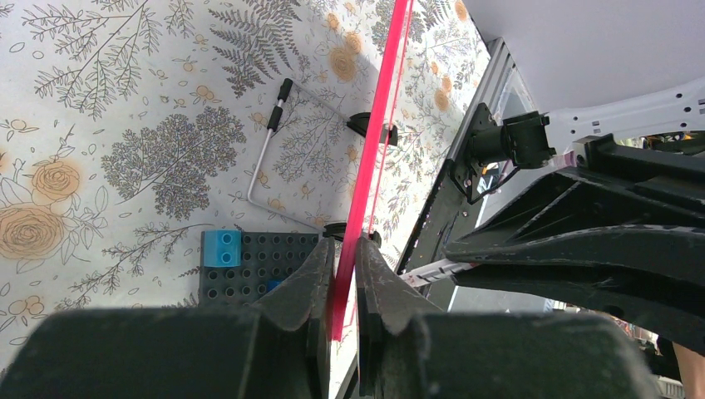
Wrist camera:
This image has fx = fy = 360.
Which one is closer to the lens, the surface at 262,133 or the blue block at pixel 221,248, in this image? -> blue block at pixel 221,248
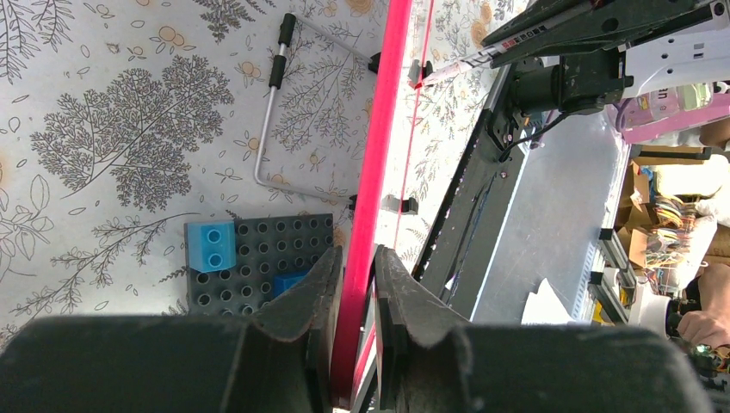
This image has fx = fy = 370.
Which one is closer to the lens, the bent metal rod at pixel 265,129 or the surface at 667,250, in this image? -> bent metal rod at pixel 265,129
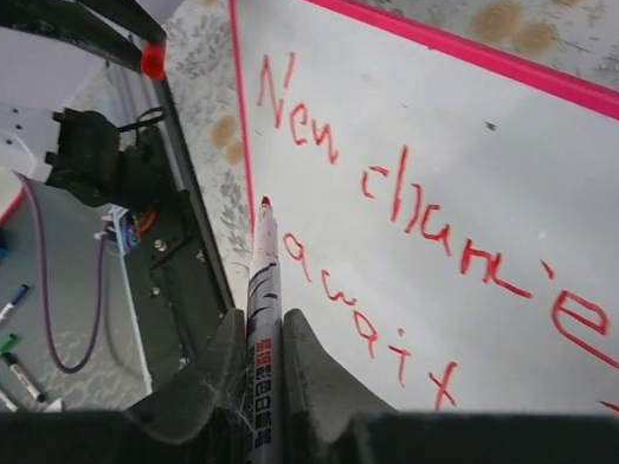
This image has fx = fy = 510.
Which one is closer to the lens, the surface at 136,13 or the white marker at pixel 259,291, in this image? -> white marker at pixel 259,291
